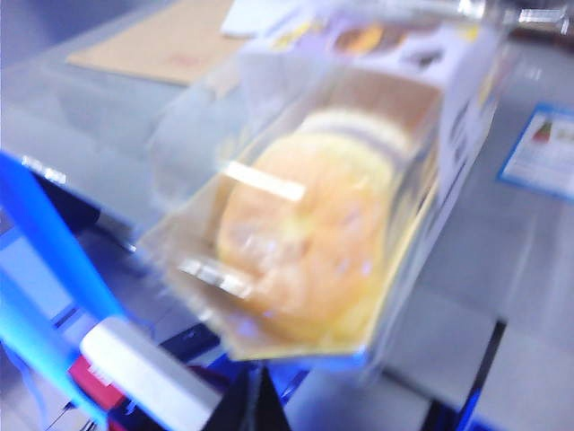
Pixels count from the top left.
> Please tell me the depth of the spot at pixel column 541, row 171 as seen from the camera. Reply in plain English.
The depth is 0.163 meters.
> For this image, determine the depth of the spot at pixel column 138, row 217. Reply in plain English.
0.172 meters.
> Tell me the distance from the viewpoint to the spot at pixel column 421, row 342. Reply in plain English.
Looks like 0.118 meters.
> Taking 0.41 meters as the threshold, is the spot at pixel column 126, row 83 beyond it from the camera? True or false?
False.
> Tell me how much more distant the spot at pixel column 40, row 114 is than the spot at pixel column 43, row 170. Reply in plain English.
Looks like 0.043 meters.
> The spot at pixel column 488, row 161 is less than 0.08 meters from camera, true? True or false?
False.
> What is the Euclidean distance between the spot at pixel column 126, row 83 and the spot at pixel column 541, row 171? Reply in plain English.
The distance is about 0.240 meters.
